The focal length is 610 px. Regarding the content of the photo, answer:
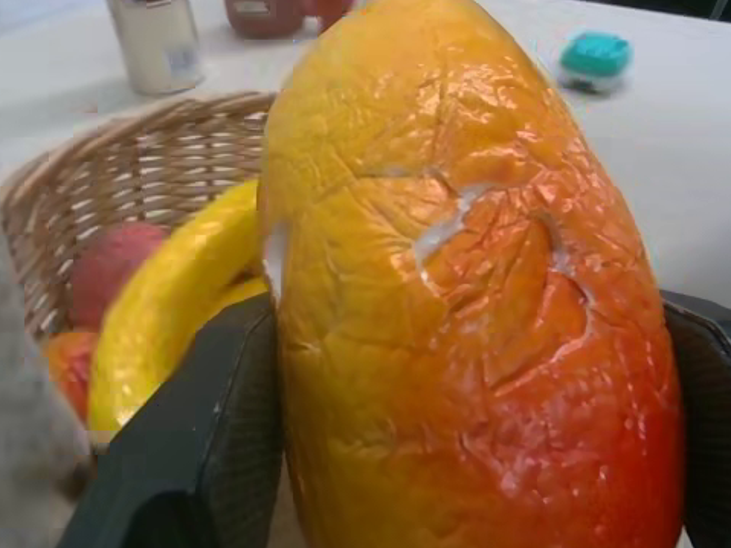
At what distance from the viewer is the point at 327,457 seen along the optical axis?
0.232 ft

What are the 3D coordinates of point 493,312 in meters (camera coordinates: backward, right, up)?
(-0.066, 0.014, -0.004)

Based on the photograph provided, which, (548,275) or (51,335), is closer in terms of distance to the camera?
(548,275)

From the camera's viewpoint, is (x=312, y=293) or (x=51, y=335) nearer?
(x=312, y=293)

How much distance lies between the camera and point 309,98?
8.8 cm

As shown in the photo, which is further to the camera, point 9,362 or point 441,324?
point 9,362

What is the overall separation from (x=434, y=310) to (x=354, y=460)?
0.063 feet

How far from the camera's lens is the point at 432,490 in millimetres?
64

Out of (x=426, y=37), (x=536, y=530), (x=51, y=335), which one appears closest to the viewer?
(x=536, y=530)

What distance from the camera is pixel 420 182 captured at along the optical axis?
73mm

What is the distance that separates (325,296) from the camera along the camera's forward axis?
0.240 ft

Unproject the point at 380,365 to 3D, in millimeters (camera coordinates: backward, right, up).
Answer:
(-67, 2, -10)

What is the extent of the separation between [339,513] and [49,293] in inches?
7.89

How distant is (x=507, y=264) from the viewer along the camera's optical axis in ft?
0.224

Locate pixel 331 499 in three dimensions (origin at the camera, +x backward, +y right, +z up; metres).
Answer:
(-0.070, -0.004, -0.026)

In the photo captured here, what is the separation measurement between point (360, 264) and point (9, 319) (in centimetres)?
6.0

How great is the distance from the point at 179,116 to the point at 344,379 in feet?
0.718

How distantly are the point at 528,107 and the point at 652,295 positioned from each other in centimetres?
3.0

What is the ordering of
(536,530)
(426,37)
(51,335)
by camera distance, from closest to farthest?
(536,530)
(426,37)
(51,335)

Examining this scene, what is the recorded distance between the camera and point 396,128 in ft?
0.252

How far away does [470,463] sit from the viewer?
63mm

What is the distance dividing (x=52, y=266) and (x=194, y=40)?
1.120ft

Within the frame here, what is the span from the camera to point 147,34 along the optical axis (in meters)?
0.479
